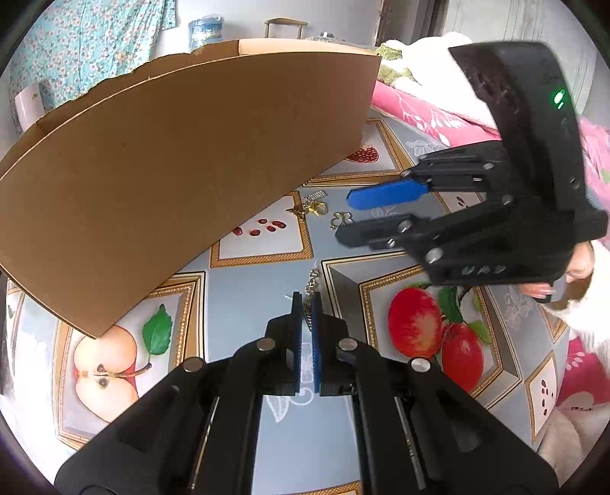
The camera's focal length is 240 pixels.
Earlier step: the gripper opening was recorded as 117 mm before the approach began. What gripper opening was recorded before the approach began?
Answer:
117 mm
Find the depth of the point at 426,118. Report lengths in mm.
Answer:
316
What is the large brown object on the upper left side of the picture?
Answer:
A cardboard box
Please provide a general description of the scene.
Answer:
Two black grippers are positioned over a table covered with a grey cloth printed with framed pictures of fruit. A brown cardboard box stands on the left, and small metallic trinkets are visible near the centre. Patterned fabrics and a bottle can be seen in the background.
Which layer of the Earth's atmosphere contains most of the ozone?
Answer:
The stratosphere
Estimate, in the real 3D scene, the distance from the point at 264,47 to the fruit-printed tablecloth at 244,297. Report lengths in mm.
Answer:
300
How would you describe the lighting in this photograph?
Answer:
The scene is brightly lit, with a strong glare on the left side of the table.
